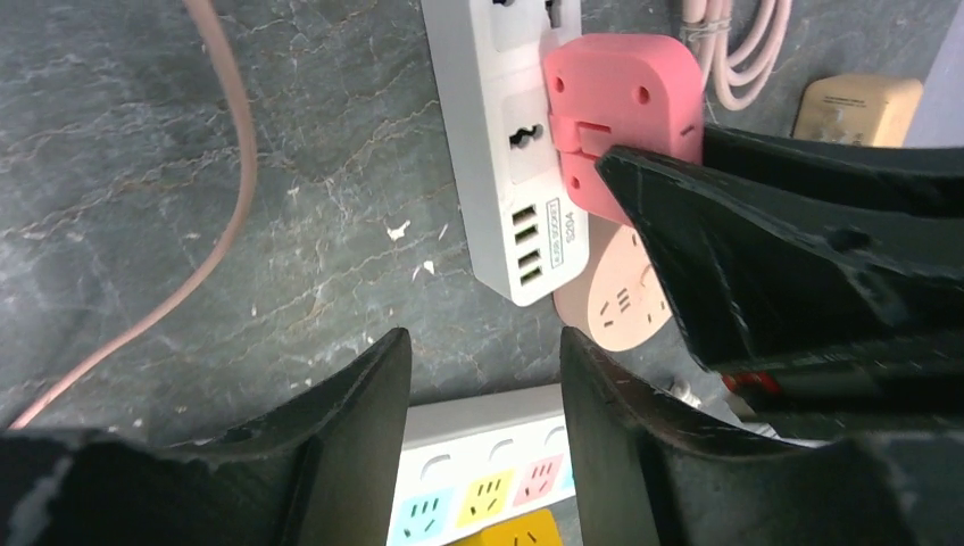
Operator: fingertips to the pink plug at (624, 79) under 0.07 metres? Answer yes or no.
Robot: No
Operator: how far the white power strip at (493, 36) from gripper fingers
A rough figure will do.
Robot: Around 0.10 metres
